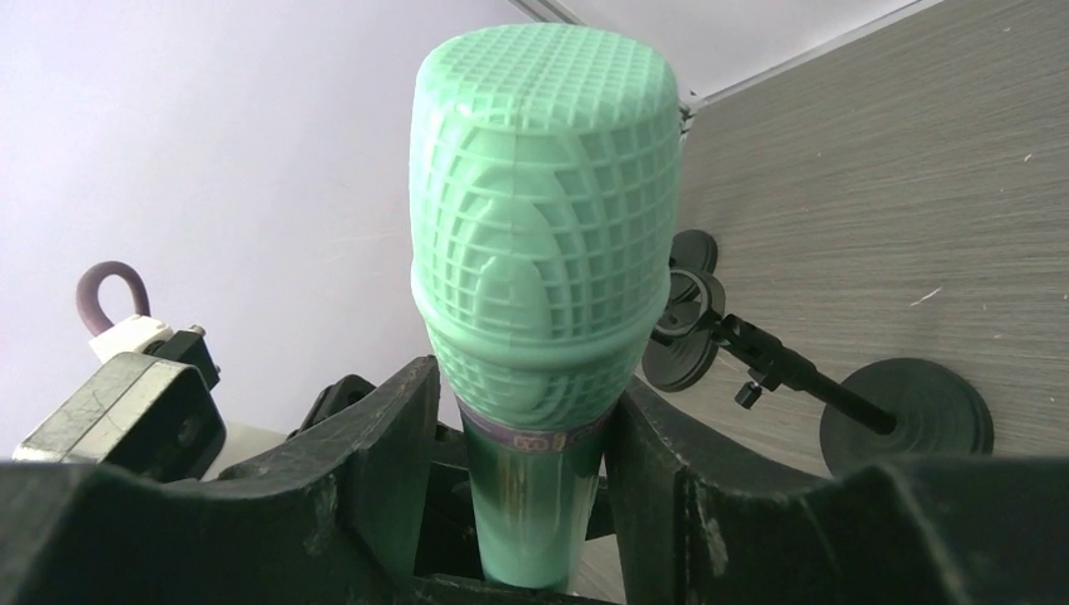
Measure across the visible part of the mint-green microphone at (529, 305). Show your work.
True span ≈ 4.4 cm
Opposite edges: (417, 304), (663, 308)
Apparent span = √((663 - 417)² + (308 - 304)²) = 246 px
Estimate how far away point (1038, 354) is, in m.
0.35
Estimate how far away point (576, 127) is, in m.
0.07
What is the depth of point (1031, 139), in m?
0.41
